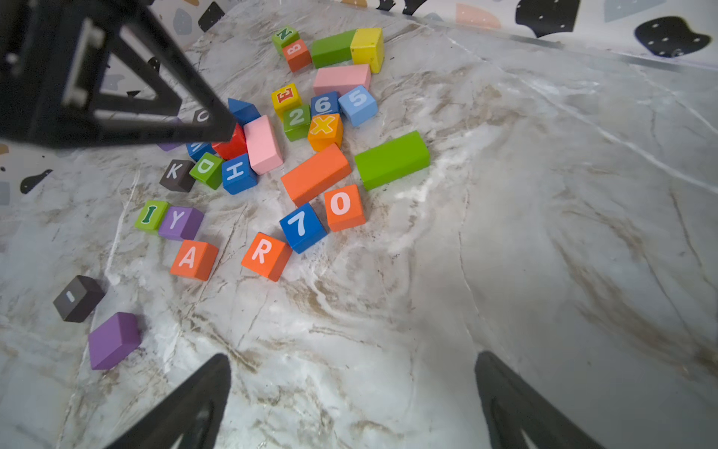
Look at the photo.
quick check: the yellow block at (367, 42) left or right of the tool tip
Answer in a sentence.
I'm going with right.
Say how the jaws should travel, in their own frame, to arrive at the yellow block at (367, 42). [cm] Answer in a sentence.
The fingertips will meet the yellow block at (367, 42) after a gripper-frame move of 1.2 cm right, 12.7 cm up and 24.8 cm forward.
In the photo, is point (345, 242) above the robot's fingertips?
Yep.
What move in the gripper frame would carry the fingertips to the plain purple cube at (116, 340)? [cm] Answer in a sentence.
Move 19.3 cm left, 8.1 cm down and 7.8 cm forward.
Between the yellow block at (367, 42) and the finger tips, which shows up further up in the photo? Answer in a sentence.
In the photo, the yellow block at (367, 42) appears further up.
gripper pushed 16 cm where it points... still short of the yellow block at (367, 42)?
Yep.
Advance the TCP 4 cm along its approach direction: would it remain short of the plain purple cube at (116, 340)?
Yep.
